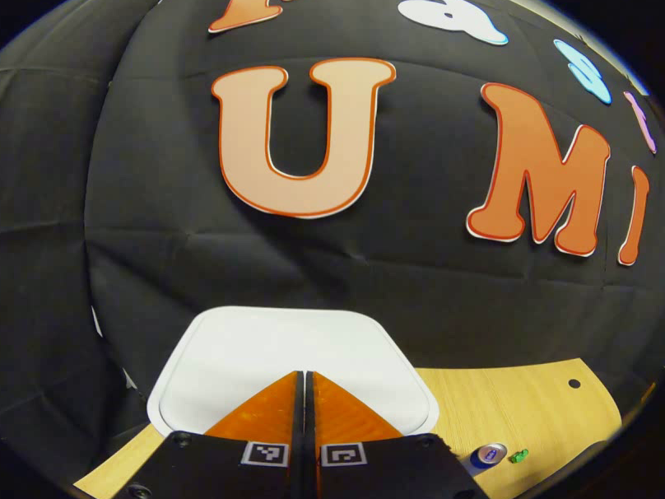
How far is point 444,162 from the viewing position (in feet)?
1.274

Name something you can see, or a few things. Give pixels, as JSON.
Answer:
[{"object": "pop can", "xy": [486, 454]}]

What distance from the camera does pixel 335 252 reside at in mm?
478

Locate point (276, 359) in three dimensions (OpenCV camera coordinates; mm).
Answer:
(-49, 114, 218)

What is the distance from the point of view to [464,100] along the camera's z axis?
34.3 centimetres

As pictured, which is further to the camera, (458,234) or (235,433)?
(458,234)

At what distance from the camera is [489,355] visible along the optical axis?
54.2 cm

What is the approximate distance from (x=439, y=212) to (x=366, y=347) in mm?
289

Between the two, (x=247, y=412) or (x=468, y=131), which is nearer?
(x=247, y=412)

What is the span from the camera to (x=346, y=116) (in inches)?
14.96

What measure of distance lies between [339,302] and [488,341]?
0.389 meters

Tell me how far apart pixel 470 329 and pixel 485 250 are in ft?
0.711

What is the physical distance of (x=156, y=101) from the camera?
0.398 m

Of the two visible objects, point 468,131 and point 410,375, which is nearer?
point 410,375

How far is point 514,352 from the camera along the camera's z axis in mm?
531

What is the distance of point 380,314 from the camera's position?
0.517 m

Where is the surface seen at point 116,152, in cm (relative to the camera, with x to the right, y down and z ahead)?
(-47.0, -24.9, 39.9)

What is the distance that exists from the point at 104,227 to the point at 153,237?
13.9 cm
